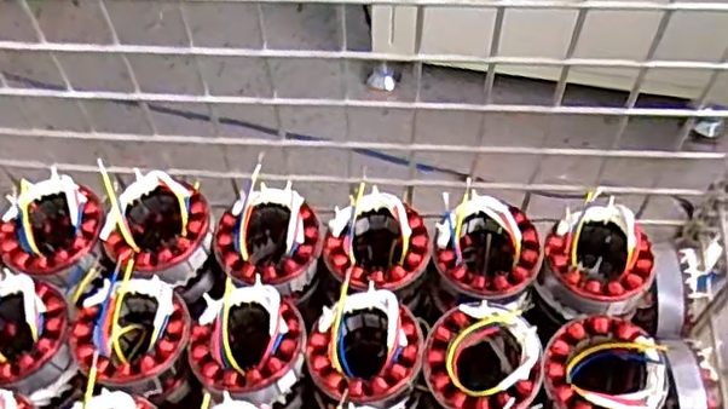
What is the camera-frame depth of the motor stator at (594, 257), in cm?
63.7
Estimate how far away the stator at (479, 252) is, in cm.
63.6
